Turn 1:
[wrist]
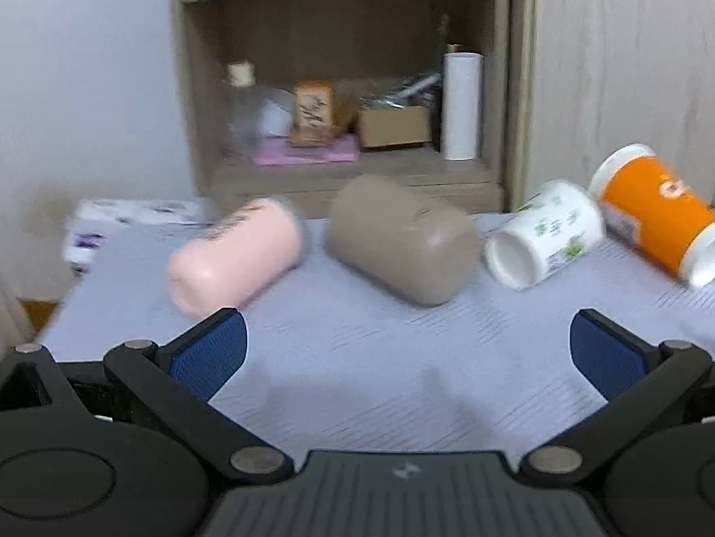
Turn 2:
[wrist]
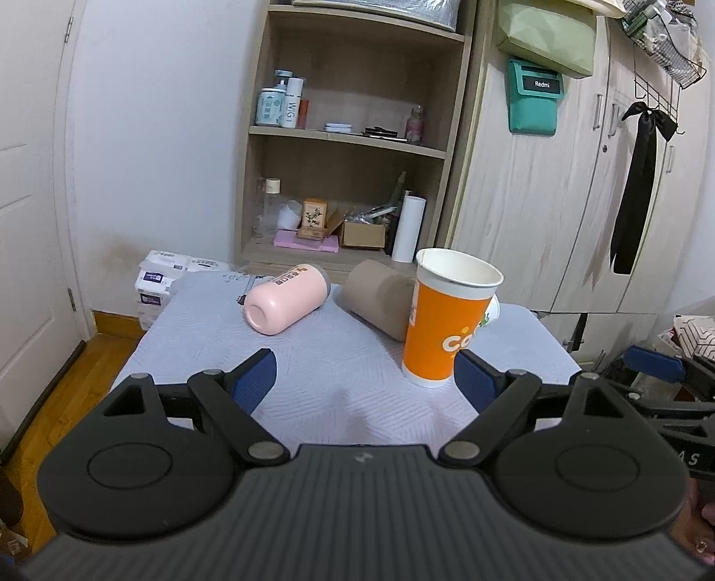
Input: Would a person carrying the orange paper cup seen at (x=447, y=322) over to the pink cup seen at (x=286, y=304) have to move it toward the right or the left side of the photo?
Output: left
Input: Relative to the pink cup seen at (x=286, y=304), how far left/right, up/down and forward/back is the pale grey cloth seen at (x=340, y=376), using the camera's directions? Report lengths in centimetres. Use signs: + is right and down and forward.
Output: 6.3, 7.3, -3.5
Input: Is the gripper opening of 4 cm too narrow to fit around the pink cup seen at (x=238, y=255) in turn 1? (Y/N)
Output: Y
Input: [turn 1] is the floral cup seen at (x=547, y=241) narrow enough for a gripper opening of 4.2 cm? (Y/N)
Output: N
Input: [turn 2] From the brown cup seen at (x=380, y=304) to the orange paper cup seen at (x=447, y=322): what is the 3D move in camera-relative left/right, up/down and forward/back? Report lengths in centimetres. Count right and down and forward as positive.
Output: 5.7, 0.9, -10.1
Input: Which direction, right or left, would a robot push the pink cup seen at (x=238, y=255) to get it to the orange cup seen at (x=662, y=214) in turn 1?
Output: right
